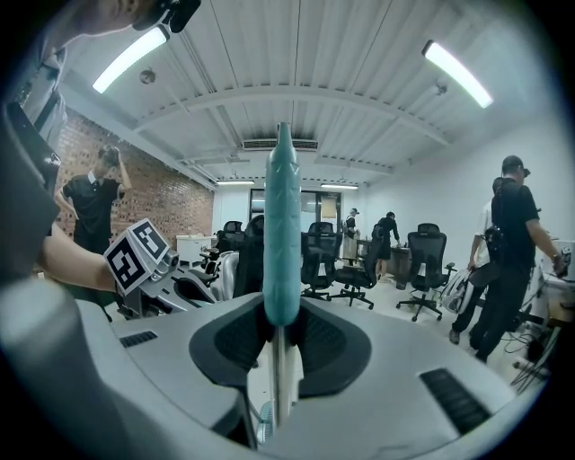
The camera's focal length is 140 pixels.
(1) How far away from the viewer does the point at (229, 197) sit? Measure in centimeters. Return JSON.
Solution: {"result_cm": 467}
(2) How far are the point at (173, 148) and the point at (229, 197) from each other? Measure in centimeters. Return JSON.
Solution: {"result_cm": 253}
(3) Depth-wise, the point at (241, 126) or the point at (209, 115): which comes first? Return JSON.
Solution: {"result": "point at (209, 115)"}
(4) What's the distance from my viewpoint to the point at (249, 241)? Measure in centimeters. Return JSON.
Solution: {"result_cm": 75}
